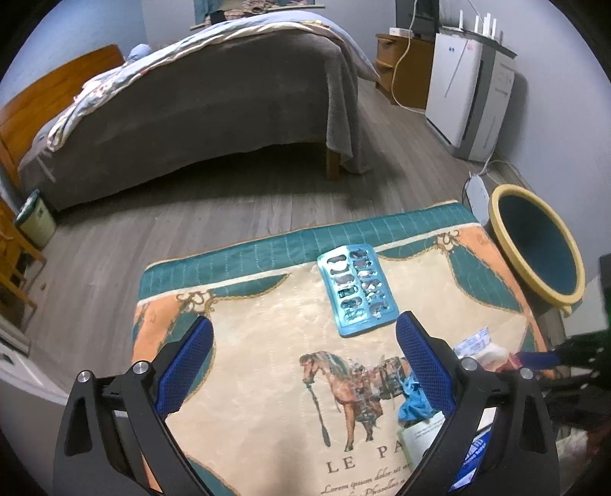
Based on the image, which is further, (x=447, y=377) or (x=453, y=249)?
(x=453, y=249)

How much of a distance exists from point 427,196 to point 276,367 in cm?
70.6

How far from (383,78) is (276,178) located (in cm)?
125.2

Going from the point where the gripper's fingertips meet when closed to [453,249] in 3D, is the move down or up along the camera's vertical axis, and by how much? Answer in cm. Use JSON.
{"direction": "up", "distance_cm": 3.9}

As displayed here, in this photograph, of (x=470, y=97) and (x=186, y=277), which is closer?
(x=186, y=277)

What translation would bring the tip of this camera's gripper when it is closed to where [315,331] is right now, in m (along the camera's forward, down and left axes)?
(0.102, 0.046, -0.010)

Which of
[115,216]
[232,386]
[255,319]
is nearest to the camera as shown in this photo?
[232,386]

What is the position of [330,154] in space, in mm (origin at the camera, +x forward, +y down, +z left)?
(661, -294, -72)

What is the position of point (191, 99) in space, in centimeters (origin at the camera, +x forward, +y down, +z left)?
(50.6, -43.4, 32.5)

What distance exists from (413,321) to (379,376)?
13.9 cm

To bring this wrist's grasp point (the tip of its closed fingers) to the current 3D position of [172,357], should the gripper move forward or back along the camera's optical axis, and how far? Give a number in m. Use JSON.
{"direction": "back", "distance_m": 0.059}

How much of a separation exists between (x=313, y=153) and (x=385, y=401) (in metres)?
0.844

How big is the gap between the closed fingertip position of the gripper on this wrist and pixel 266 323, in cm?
12.2

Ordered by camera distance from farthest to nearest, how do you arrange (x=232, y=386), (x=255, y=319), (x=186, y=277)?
1. (x=186, y=277)
2. (x=255, y=319)
3. (x=232, y=386)

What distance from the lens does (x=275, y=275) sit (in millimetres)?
264

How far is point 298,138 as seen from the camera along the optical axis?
613 millimetres

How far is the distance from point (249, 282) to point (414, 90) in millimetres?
1554

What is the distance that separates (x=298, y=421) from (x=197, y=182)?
84.3 cm

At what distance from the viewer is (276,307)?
24.8 cm

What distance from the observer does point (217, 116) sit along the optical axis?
0.552 metres

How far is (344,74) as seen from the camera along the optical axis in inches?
17.95

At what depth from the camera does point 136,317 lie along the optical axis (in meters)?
0.240

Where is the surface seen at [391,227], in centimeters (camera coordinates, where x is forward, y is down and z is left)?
(28.9, -3.1, -11.1)

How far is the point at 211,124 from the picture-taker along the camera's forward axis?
0.570 meters

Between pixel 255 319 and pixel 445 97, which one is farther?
pixel 445 97

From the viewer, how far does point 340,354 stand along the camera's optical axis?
0.712 ft

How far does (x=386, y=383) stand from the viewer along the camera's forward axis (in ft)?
0.637
